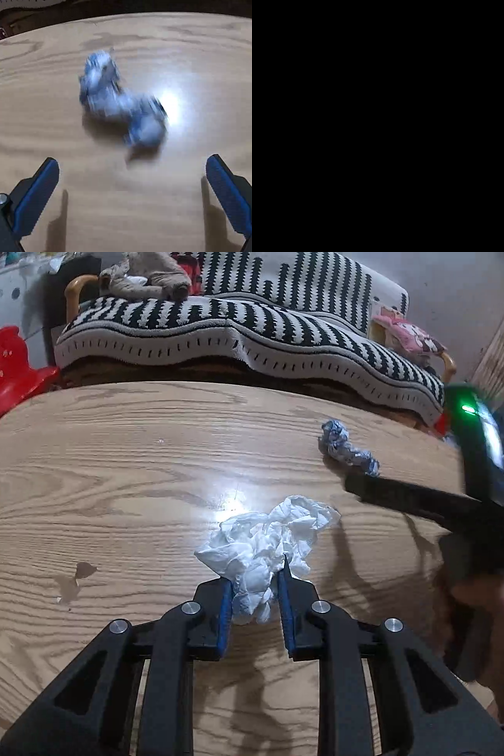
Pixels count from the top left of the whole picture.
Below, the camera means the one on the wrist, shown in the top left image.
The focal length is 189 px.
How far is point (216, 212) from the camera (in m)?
0.10
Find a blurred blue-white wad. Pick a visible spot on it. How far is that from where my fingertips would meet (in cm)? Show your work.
Where the fingertips would meet: at (134, 158), depth ~ 12.9 cm
Blurred blue-white wad: at (120, 105), depth ~ 11.7 cm
Forward = object depth - fingertip depth = 11.7 - 12.9 = -1.2 cm
Right of the fingertips ~ -0.9 cm
Down from the fingertips ~ -3.7 cm
Total distance = sqrt(forward**2 + right**2 + down**2) = sqrt((-1.2)**2 + (-0.9)**2 + (-3.7)**2) = 4.0 cm
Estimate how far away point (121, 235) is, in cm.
9.5
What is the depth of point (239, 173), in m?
0.11
